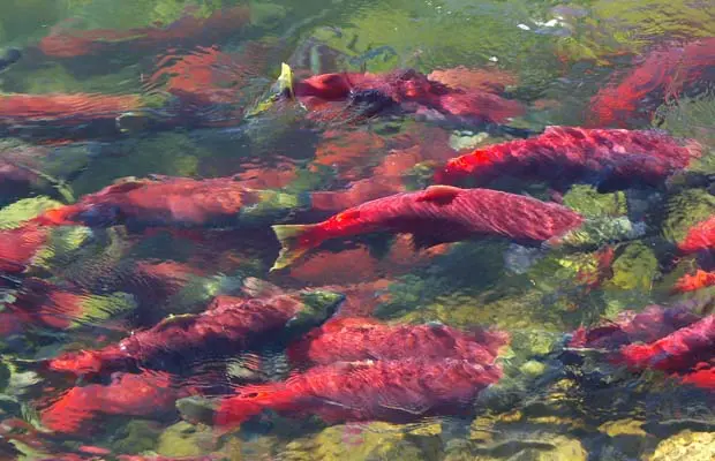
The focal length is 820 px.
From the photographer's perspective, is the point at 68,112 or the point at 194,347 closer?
the point at 194,347

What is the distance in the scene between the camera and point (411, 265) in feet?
14.0

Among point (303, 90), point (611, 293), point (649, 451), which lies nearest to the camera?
point (649, 451)

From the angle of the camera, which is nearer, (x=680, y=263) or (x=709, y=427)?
(x=709, y=427)

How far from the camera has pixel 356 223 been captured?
3992 millimetres

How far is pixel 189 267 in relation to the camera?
432 cm

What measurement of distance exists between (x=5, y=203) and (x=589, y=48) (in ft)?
12.8

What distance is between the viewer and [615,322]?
12.6 feet

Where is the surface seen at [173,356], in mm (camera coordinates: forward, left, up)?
(3738, 843, -578)

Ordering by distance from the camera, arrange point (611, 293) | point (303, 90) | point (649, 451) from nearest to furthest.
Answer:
point (649, 451) < point (611, 293) < point (303, 90)

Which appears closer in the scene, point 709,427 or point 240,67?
point 709,427

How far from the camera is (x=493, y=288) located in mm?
4180

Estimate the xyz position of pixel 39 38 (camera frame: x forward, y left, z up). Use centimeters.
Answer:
(627, 244, 148)

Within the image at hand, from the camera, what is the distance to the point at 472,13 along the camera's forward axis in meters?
6.05

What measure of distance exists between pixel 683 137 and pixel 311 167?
2.14 metres

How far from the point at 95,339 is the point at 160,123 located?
1.73m

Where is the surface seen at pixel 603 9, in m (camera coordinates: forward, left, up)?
(5.99, -1.81, 1.62)

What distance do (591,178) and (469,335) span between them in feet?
3.84

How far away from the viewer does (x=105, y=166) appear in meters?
5.00

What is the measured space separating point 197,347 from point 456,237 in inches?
53.6

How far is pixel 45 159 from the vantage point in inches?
198

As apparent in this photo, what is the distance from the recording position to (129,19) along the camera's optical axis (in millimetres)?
6379

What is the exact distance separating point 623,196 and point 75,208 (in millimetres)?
2981
